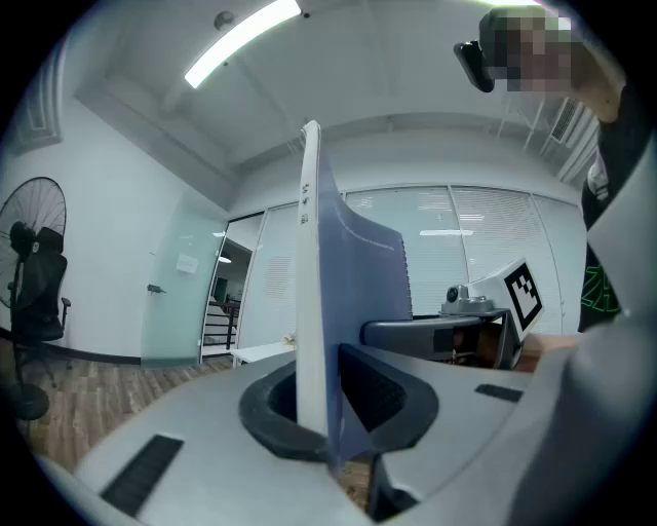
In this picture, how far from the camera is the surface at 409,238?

1.15 metres

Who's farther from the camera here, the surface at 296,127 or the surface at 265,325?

The surface at 296,127

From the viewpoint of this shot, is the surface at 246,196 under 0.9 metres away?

No

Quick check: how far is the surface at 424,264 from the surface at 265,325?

1.48 metres

